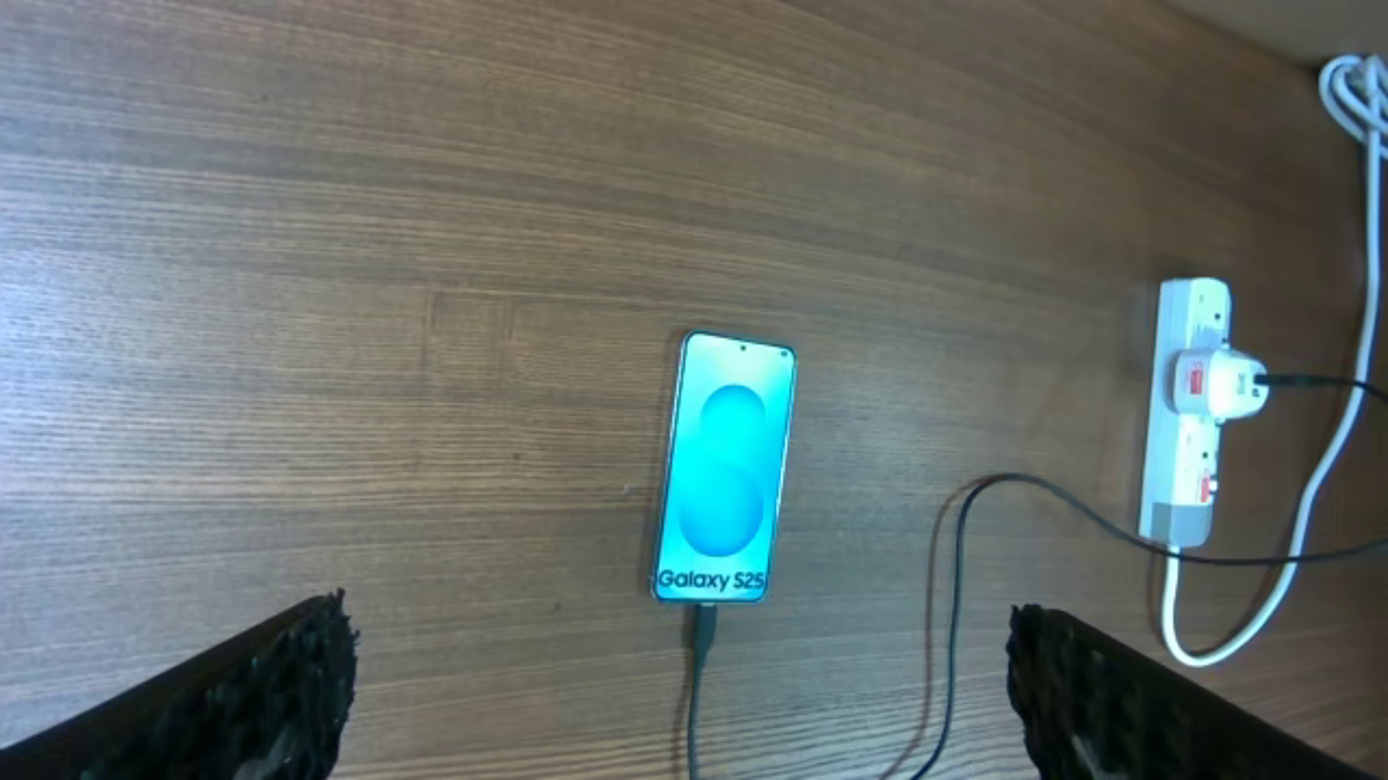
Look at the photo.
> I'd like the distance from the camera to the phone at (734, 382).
38.8 cm.
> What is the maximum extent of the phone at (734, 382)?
14.5 cm.
